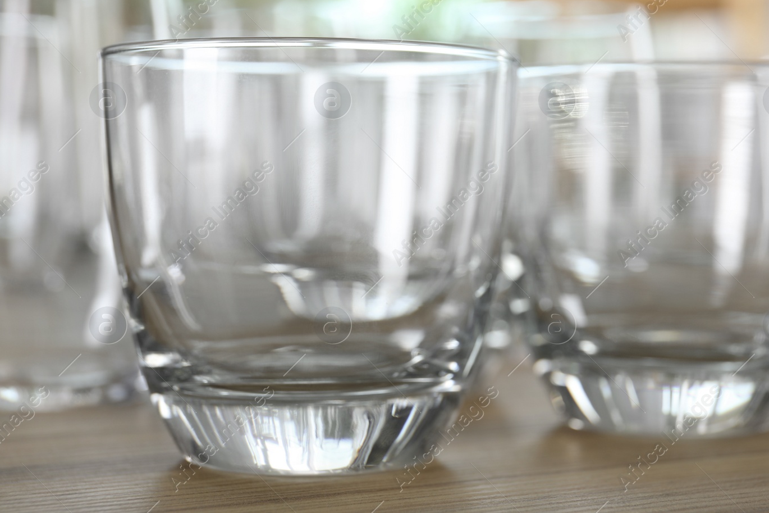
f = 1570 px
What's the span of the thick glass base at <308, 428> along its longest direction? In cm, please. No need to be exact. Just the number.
6
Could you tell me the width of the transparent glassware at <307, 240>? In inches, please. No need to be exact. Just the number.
4
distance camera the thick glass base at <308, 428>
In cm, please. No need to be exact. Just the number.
32
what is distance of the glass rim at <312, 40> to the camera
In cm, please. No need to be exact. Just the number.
31
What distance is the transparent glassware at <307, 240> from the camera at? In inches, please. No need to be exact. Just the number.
13
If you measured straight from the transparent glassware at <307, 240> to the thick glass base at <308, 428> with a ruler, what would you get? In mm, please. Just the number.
40
